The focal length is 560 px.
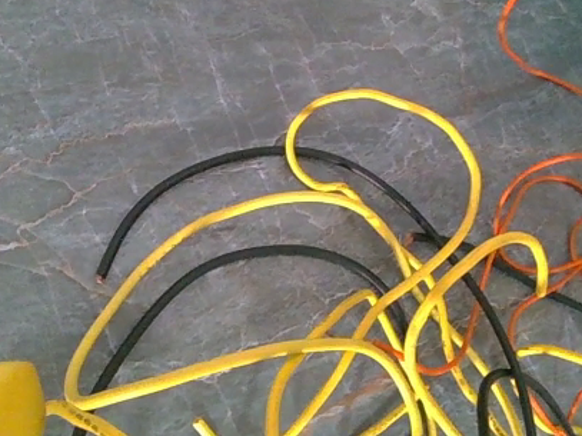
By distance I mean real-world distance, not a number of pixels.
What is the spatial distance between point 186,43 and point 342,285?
0.326 ft

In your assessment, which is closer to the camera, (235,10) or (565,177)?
(235,10)

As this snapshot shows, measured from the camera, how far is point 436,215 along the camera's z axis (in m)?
0.213

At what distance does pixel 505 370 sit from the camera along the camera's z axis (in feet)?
0.634

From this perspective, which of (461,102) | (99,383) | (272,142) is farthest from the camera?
(461,102)

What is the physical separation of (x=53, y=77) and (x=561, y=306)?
20.6cm

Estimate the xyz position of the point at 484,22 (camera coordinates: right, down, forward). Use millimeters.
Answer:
(86, -87, 241)

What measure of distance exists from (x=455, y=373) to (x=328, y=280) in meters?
0.057

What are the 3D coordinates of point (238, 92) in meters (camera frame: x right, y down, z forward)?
(-0.018, -0.044, 0.195)

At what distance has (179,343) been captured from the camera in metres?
0.173

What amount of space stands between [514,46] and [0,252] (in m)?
0.218

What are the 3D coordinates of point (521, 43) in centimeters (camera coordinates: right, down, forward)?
(10.4, -7.9, 24.6)

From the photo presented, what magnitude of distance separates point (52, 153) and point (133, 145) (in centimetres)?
2.4

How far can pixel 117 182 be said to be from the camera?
0.176 metres

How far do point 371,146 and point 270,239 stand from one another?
5.4 cm

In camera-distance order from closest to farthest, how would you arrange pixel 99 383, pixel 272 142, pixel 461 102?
pixel 99 383 → pixel 272 142 → pixel 461 102

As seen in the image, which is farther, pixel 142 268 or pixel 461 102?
pixel 461 102

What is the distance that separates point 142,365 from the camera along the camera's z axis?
0.553ft

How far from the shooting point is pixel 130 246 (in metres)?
0.174

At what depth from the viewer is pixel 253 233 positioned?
0.188m

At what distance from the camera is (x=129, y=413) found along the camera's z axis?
0.541ft

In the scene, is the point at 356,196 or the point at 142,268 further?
the point at 356,196

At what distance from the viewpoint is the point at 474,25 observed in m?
0.239
